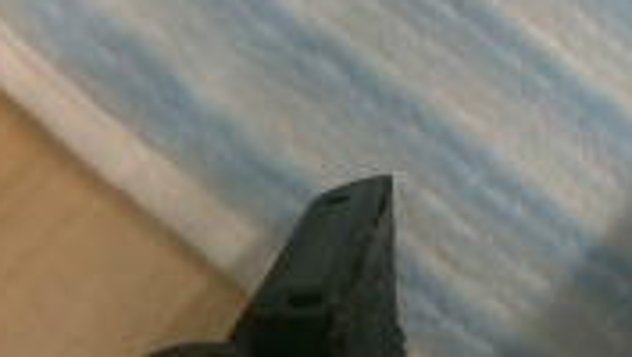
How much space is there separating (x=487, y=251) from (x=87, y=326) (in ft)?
0.19

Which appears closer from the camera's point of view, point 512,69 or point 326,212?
point 326,212

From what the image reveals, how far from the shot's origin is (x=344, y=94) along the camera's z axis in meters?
0.12

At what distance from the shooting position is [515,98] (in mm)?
119

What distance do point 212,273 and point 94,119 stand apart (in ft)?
0.10

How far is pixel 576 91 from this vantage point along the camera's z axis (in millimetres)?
118

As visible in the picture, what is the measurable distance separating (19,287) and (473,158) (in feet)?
0.22

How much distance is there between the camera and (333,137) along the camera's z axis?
121 millimetres

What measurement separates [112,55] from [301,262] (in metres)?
0.06

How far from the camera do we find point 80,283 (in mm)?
118

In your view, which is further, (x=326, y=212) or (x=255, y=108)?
(x=255, y=108)

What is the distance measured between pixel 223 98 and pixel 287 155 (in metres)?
0.01

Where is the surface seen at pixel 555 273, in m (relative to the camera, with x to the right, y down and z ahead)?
(0.036, 0.014, 0.111)

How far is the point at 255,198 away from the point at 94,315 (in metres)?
0.03

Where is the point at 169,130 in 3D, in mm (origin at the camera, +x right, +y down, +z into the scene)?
(-21, -7, 122)

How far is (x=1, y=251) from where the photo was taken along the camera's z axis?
0.397 feet

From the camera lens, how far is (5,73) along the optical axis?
128mm

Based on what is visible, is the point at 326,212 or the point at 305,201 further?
the point at 305,201

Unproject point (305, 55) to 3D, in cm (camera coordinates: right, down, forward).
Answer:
(-0.1, -1.9, 12.5)

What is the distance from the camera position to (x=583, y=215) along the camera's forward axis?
0.11m

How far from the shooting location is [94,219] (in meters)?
0.12
